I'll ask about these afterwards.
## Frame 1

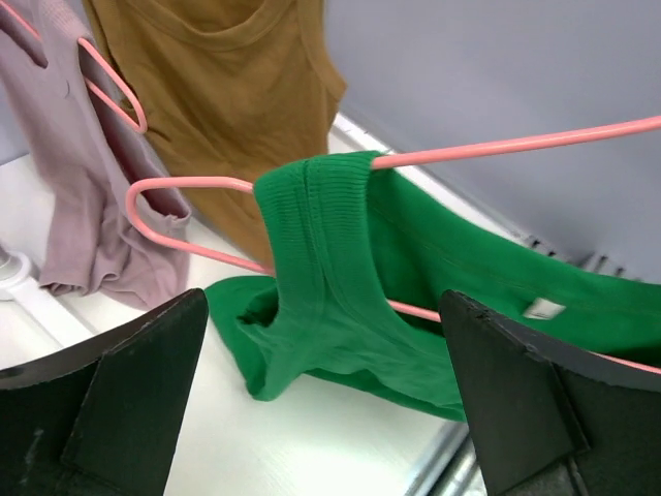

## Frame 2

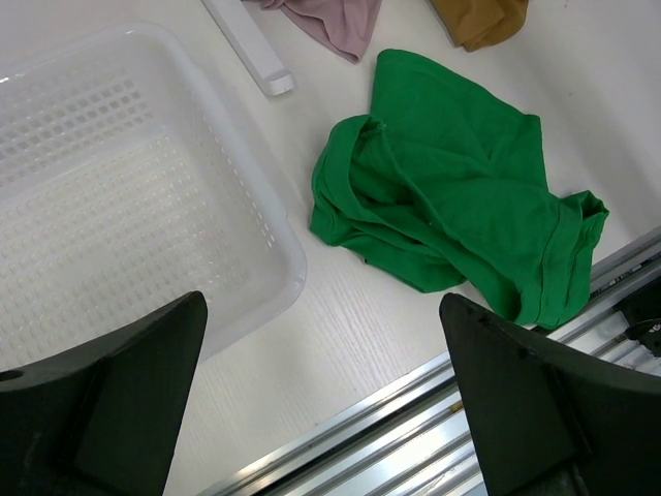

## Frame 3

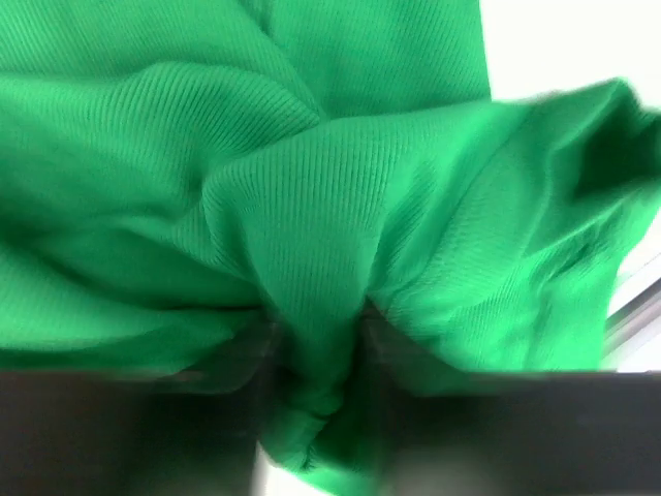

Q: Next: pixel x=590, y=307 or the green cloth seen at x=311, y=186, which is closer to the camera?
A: The green cloth seen at x=311, y=186.
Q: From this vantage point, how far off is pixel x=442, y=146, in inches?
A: 4.8 in.
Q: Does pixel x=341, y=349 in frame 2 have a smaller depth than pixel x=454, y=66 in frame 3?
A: No.
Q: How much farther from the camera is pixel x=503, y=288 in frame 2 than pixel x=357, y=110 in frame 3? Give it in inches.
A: 9.9 in.
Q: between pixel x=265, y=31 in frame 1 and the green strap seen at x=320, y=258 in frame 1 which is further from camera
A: Pixel x=265, y=31 in frame 1.
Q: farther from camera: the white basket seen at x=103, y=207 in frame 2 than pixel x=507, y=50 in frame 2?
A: No.
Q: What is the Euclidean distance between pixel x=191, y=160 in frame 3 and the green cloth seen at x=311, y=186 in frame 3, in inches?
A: 1.5 in.
